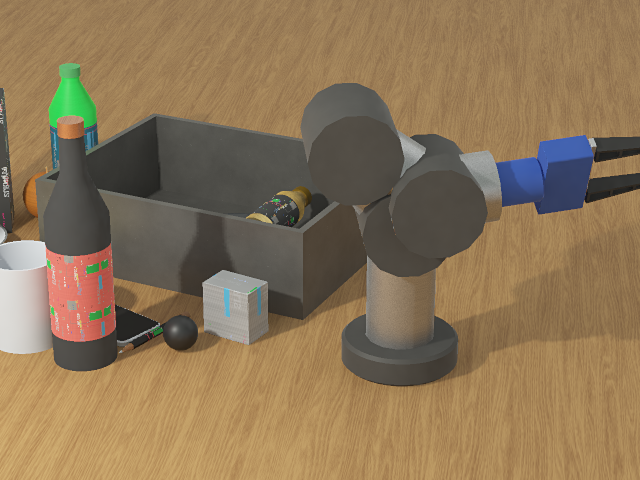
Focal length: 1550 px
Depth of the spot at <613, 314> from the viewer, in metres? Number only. 1.98
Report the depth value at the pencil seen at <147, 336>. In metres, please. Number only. 1.90
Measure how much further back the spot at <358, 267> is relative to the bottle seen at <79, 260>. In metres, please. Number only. 0.32
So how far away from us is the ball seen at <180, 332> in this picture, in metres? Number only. 1.86
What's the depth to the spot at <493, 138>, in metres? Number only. 2.57
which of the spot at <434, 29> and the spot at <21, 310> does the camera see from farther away spot at <434, 29>
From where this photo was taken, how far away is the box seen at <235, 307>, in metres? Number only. 1.89
